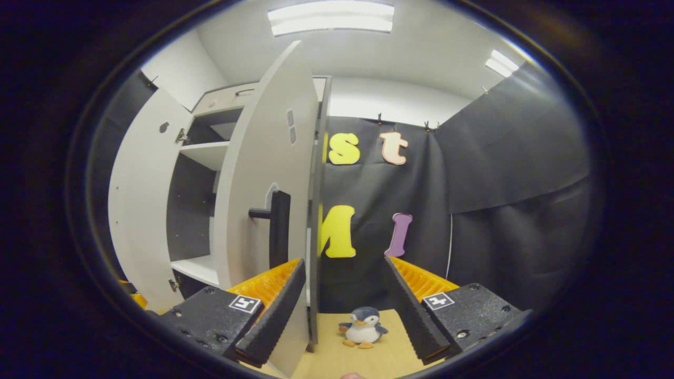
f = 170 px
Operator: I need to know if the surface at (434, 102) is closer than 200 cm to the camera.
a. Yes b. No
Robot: a. Yes
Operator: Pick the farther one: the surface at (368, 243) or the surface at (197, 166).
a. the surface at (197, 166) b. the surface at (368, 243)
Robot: b. the surface at (368, 243)
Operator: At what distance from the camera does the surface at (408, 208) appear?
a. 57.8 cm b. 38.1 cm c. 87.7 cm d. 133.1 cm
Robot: c. 87.7 cm
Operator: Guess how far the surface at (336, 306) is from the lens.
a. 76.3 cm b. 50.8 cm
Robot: a. 76.3 cm
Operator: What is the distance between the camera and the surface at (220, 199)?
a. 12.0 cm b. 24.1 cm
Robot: a. 12.0 cm
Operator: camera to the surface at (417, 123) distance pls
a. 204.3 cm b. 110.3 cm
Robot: b. 110.3 cm
